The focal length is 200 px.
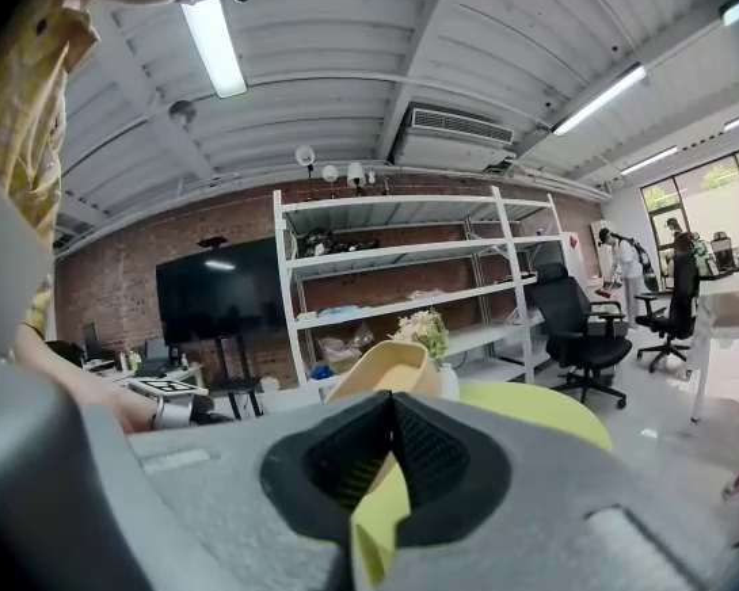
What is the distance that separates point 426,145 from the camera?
1938 mm

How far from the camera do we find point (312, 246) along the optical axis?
1.589m

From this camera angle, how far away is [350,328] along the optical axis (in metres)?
2.175

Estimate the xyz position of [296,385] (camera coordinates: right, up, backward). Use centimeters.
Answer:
(-79.4, -96.5, -206.9)

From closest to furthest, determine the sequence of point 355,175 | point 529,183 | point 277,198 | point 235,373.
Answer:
point 277,198 → point 355,175 → point 235,373 → point 529,183

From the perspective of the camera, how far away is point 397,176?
2.416 m

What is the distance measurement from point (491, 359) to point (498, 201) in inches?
71.82

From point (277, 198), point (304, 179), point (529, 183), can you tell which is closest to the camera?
point (277, 198)

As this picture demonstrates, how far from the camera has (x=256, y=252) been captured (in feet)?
5.221

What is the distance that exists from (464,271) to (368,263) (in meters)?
1.287

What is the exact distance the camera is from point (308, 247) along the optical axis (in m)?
1.593

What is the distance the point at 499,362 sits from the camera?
206.0cm

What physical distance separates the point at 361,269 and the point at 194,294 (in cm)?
161.1

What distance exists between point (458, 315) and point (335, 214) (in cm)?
181.6

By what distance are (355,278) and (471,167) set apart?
2217 mm

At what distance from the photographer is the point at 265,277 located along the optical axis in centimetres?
159.9

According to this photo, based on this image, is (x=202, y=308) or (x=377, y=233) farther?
(x=377, y=233)

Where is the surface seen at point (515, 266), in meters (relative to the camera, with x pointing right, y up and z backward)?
(1.457, 0.292, -1.756)

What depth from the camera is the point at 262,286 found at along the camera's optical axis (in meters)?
1.597

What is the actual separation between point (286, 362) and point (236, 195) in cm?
201.5

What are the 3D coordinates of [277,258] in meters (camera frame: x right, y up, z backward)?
(-0.755, 0.302, -1.608)

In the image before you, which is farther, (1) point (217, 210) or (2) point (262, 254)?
(1) point (217, 210)

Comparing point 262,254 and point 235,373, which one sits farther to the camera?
point 235,373
